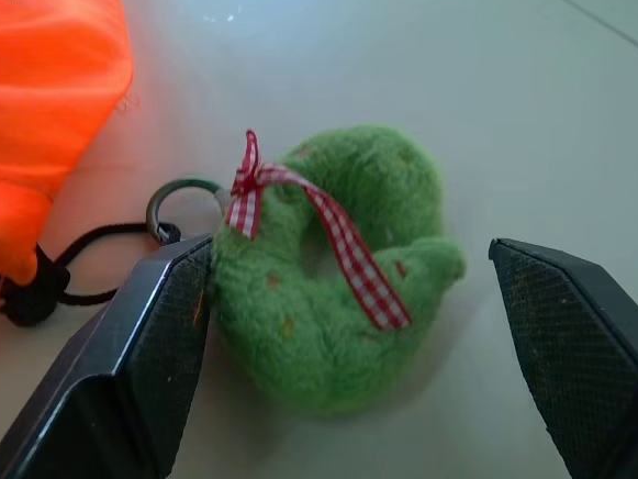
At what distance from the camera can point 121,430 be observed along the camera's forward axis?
61mm

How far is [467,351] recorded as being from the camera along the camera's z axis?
101 mm

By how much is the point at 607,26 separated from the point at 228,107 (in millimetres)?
181

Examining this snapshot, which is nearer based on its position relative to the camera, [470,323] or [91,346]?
[91,346]

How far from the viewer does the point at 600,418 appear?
2.56 inches

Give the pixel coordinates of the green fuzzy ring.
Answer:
(333,266)

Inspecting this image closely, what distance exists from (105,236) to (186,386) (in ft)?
0.183

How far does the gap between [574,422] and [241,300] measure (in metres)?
0.062

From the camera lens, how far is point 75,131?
99 mm

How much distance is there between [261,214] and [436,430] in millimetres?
59

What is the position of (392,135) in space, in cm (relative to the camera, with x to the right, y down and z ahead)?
(1.9, -2.7, 11.2)

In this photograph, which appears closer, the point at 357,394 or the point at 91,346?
the point at 91,346

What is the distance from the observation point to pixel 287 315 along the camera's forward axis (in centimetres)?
8.8

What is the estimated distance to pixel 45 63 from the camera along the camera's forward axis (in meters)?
0.109

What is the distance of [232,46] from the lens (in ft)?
0.545

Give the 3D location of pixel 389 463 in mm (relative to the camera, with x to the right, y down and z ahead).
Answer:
(14, 46, 89)

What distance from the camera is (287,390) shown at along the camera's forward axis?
85 millimetres

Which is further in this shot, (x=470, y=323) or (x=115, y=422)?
(x=470, y=323)
